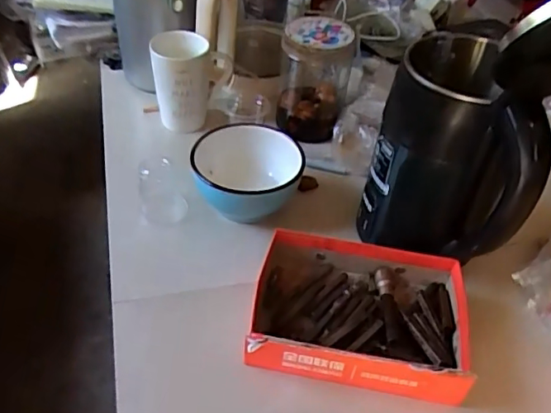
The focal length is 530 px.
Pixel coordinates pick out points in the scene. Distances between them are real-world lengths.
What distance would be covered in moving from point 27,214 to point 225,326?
0.893 metres

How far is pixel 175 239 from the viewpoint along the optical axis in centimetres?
65.3

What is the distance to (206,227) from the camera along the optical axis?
2.170 ft

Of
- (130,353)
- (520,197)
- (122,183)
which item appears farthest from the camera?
(122,183)

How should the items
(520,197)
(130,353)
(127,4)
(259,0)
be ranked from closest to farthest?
(520,197), (130,353), (127,4), (259,0)

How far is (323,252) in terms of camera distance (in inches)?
23.92

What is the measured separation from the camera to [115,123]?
0.854 meters

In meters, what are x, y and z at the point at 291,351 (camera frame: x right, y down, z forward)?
(0.014, 0.136, 0.490)

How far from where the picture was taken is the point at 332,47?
0.717 m

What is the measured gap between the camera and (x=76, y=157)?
4.743 feet

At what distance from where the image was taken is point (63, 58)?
1735 millimetres

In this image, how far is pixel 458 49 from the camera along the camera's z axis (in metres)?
0.573

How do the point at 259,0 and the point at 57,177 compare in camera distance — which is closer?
the point at 259,0

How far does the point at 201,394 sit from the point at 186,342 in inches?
2.42

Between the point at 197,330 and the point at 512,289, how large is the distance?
0.365 m

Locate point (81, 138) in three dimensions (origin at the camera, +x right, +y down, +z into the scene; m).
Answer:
(-0.554, -0.193, 1.499)

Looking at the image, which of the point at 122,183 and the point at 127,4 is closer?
the point at 122,183

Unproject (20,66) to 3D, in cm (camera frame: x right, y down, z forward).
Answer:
(-81.8, -44.6, 169.0)

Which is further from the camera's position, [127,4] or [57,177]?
[57,177]

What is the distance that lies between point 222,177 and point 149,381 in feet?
0.944

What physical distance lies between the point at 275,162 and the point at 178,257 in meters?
0.179

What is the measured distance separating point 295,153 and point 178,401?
1.109 feet

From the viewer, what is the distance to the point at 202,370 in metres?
0.536
